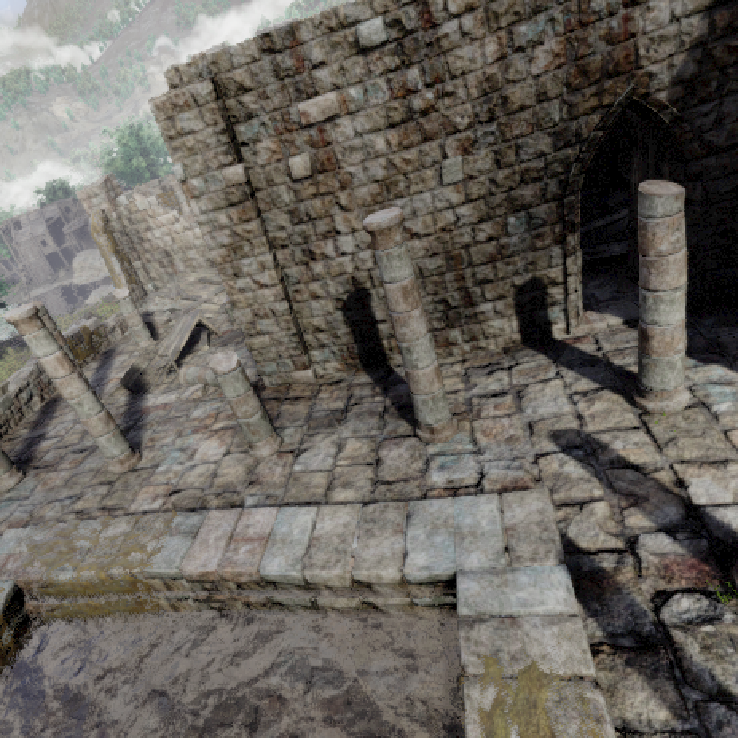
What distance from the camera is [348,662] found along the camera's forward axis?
6.17 metres

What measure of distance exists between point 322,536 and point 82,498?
6.20 metres

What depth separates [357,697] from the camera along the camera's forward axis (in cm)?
579

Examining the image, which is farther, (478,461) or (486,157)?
(486,157)

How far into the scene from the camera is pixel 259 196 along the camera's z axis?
1025cm

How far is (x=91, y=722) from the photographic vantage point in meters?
6.15

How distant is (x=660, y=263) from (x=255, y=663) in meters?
7.48

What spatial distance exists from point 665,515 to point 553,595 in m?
2.02

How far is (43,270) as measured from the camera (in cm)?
7177

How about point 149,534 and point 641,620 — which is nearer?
point 641,620

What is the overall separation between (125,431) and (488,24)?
11.5 meters

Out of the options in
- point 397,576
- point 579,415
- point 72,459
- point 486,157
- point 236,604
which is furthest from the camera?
point 72,459

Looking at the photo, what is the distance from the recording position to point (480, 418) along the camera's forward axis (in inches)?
370

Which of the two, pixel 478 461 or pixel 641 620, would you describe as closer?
pixel 641 620

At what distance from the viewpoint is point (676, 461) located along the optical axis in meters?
7.42

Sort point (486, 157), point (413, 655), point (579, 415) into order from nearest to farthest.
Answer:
point (413, 655) < point (579, 415) < point (486, 157)

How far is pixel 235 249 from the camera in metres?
10.5

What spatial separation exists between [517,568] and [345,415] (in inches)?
204

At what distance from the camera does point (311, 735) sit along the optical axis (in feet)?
18.1

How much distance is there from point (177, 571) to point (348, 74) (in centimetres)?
876

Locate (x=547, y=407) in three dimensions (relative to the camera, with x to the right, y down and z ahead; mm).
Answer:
(3018, 678, 9183)

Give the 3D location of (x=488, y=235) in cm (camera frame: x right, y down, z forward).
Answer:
(225, -258, 1031)

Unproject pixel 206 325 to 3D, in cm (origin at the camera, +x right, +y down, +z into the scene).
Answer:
(-546, -142, 1652)
